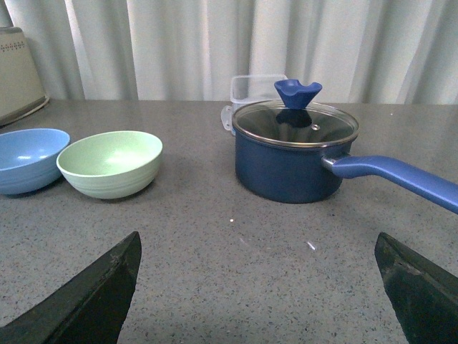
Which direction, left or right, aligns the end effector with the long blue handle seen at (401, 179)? Right.
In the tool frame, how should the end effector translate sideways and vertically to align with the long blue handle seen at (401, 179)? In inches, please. Right: 6.0 inches and down: 2.5 inches.
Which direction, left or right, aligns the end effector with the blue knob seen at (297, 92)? Right.
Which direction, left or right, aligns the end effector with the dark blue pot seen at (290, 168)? Right.
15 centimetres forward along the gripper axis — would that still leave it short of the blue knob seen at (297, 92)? Yes.
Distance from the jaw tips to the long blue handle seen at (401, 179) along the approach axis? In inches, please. About 5.9 inches.
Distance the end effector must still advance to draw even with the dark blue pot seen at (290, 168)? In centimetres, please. About 22.6 centimetres.
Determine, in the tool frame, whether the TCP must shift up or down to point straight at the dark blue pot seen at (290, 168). Down.
